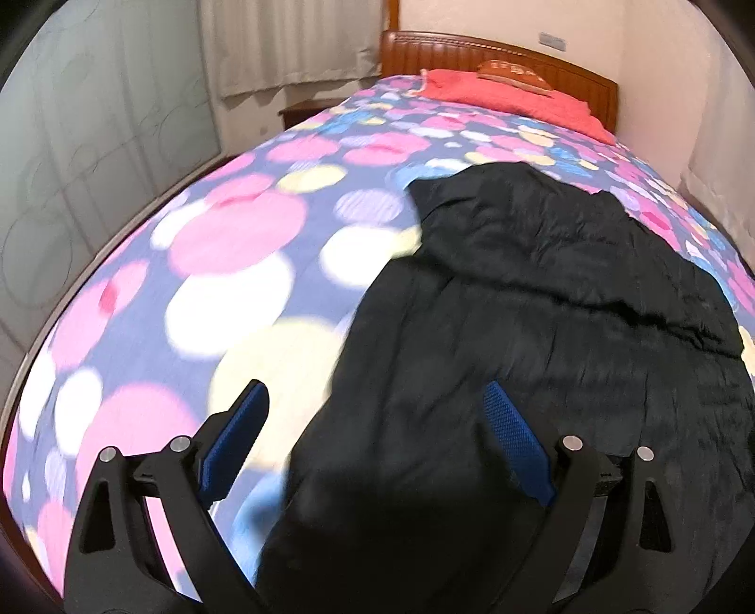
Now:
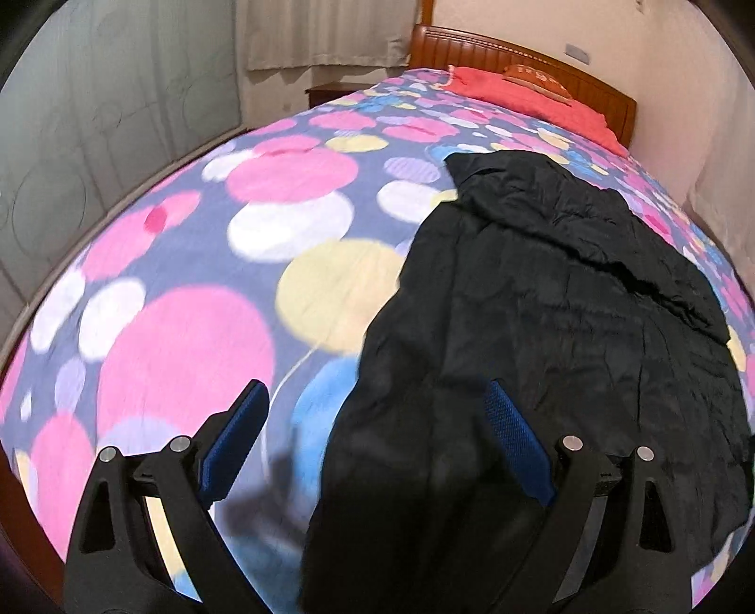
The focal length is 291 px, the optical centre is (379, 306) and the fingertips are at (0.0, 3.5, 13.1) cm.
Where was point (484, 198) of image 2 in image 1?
[446, 242]
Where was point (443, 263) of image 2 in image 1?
[384, 359]
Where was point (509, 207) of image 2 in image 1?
[480, 246]
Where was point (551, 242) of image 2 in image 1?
[532, 290]
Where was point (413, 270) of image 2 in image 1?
[342, 373]
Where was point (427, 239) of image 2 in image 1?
[367, 321]
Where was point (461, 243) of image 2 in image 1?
[410, 320]
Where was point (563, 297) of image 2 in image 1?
[545, 367]
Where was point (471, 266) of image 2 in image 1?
[422, 354]
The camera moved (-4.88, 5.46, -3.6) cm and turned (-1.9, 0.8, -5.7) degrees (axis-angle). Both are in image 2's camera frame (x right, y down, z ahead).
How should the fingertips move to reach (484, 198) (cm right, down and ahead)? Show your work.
Same point in image 1: (446, 242)
Lens distortion: too large to triangulate
Estimated depth ~ 25.3 cm
Right of the camera ~ 10.1 cm
Down from the camera ~ -10.4 cm
From the fingertips = (right, down, depth) - fingertips = (10.1, -10.4, 25.3) - (0.0, 3.5, 13.1) = (10.1, -13.9, 12.2) cm
Is that point where the fingertips would close? no
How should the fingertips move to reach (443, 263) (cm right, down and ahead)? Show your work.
Same point in image 1: (384, 359)
Lens distortion: small
Corrected for the turn = (384, 359) rotated by (1.9, -0.8, 5.7) degrees = (375, 349)
Shift in y = 349 - 263 = 86 px
Pixels from centre = 349 - 306 = 43 px
Depth = (focal length * move down - pixels from centre * move ahead) / shift = (291 * 5.46 - 43 * (-3.6)) / 86 = (1588.86 - (-154.8)) / 86 = 1743.66 / 86 = 20.3 cm
Right of the camera = (x - centre x) * depth / focal length = (443 - 379) * 20.3 / 291 = 4.5 cm
Down from the camera = (y - centre y) * depth / focal length = (263 - 306) * 20.3 / 291 = -3.0 cm
From the fingertips = (right, down, depth) - fingertips = (4.5, -3.0, 20.3) - (0.0, 3.5, 13.1) = (4.5, -6.5, 7.2) cm
Is that point where the fingertips would close? no
